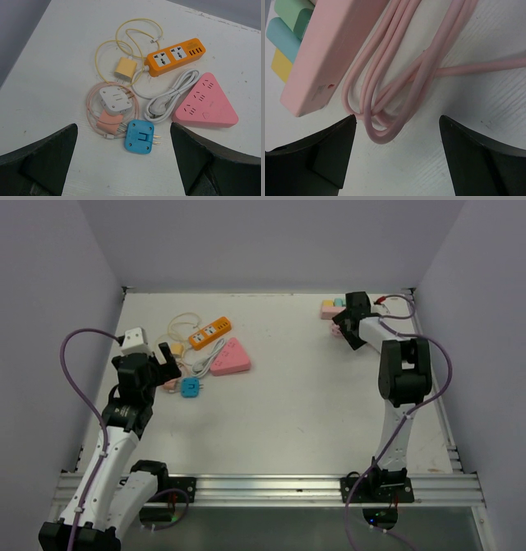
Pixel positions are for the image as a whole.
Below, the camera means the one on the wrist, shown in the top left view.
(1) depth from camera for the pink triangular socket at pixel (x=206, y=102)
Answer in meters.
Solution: 0.345 m.
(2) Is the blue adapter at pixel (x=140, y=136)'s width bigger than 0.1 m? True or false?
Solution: False.
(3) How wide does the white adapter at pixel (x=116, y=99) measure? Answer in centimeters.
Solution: 5.5 cm.
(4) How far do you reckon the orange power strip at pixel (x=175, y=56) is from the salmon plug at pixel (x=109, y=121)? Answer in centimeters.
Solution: 22.1 cm.
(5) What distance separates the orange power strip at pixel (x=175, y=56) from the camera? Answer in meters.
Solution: 0.382 m.
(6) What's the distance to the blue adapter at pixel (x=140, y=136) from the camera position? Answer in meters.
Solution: 0.319 m.
